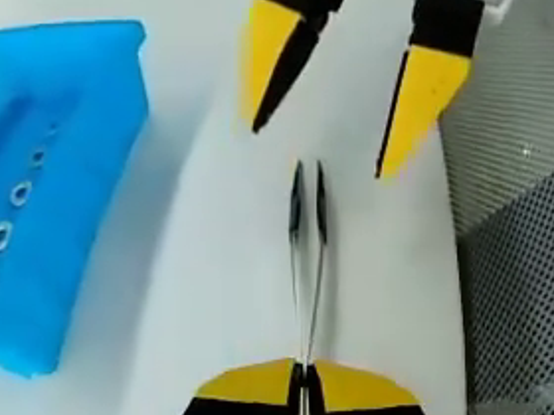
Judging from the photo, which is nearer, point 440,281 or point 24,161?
point 440,281

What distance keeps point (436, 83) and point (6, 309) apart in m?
0.16

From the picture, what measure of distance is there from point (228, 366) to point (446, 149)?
0.18 m

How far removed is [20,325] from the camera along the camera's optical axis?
12.0cm

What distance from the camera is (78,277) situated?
0.16 m

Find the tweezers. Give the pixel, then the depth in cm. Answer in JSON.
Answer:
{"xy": [321, 214], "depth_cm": 18.7}

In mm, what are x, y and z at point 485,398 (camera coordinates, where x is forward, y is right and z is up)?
(153, 88, -86)

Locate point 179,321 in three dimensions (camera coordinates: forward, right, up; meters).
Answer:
(0.160, -0.039, -0.046)

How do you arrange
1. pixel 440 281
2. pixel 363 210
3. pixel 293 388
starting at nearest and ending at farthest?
1. pixel 293 388
2. pixel 440 281
3. pixel 363 210

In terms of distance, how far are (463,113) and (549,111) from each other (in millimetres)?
59

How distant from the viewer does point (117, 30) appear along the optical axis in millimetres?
187

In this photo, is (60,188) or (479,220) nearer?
(60,188)

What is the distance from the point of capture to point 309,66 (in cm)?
24.7

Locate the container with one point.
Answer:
(78, 89)

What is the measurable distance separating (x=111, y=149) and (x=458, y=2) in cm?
15.9

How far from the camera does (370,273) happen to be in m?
0.17

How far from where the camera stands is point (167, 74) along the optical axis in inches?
9.70

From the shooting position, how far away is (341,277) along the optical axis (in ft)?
0.56

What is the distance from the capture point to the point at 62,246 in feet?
0.49
